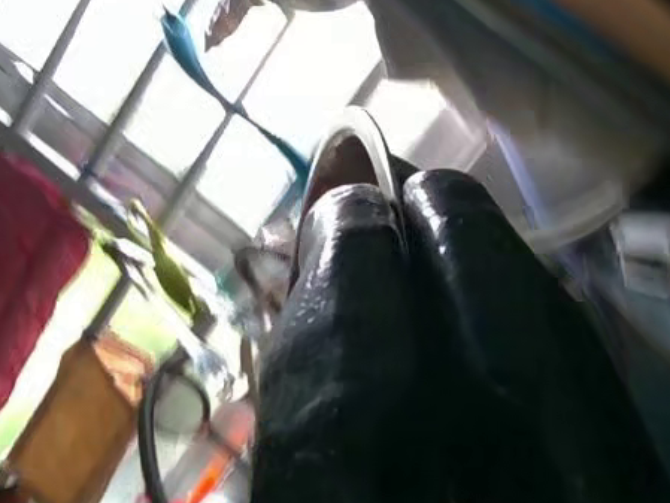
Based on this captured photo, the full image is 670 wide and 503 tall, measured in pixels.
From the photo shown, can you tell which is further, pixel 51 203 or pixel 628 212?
pixel 51 203

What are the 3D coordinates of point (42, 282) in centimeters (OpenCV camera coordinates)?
(-35.4, 3.7, 72.5)

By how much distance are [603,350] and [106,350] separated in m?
0.738

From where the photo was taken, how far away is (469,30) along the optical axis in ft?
1.231

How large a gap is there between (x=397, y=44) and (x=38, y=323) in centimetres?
58.7

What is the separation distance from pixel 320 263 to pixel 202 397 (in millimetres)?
653

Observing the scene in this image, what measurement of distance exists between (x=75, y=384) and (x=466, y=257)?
76.0 centimetres

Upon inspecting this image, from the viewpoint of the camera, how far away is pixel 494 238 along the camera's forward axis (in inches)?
2.71

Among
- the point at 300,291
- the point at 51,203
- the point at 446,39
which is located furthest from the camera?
the point at 51,203

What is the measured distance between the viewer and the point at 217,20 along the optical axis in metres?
0.527

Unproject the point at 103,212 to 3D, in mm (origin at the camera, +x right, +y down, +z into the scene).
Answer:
(-260, -44, 671)

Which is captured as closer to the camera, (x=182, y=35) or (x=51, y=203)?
(x=182, y=35)

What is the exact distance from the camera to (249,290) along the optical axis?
1.899 feet

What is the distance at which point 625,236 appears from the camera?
0.369 m

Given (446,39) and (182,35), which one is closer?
(446,39)

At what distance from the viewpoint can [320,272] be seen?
0.067 m

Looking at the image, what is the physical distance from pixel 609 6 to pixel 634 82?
0.123ft

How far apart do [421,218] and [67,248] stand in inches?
27.74

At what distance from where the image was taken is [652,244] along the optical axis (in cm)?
32.2

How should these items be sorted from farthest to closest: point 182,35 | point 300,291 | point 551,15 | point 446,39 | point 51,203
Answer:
point 51,203 > point 182,35 > point 446,39 > point 551,15 > point 300,291

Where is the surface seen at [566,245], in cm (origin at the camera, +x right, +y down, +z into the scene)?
(17.6, -0.5, 44.9)

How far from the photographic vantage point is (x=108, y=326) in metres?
0.735

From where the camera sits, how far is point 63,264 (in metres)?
0.707
